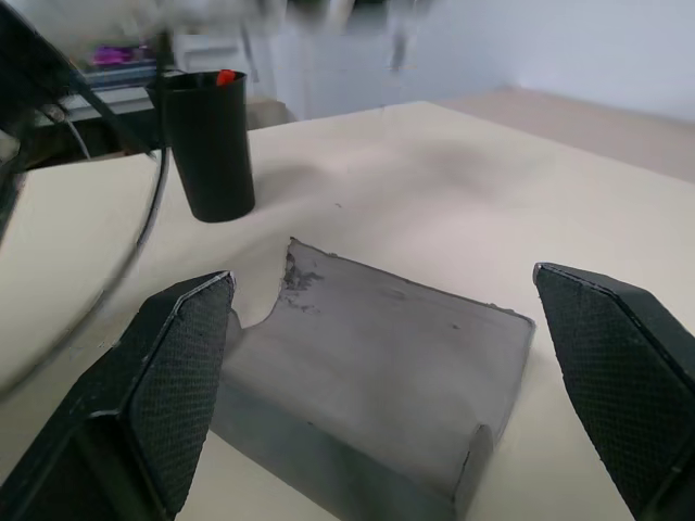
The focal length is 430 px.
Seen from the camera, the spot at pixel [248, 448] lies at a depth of 19 centimetres.
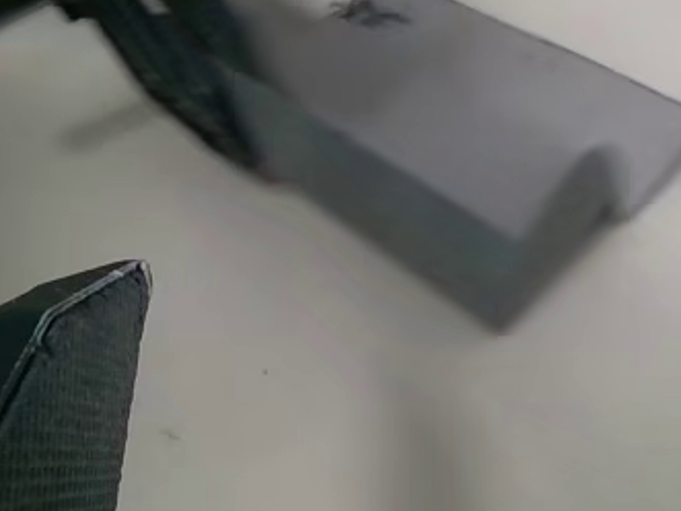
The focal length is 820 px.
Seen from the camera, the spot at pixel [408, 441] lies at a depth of 19 centimetres.
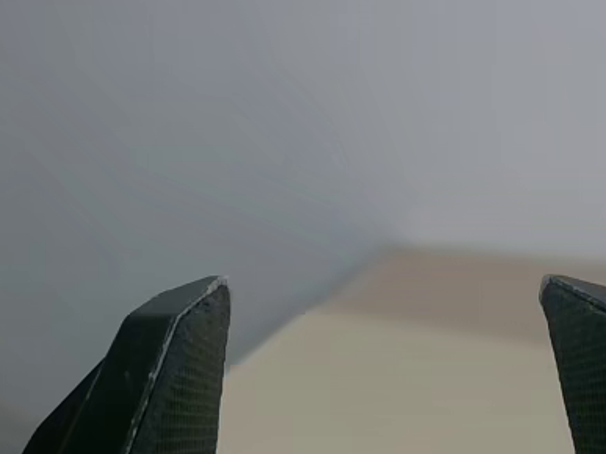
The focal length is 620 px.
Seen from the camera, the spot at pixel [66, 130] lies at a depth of 86 centimetres.
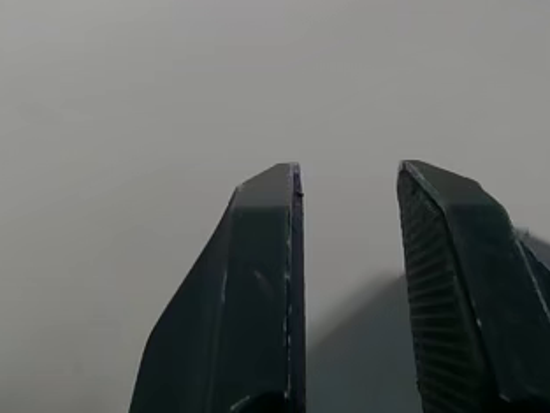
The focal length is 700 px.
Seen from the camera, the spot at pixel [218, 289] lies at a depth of 7 centimetres.
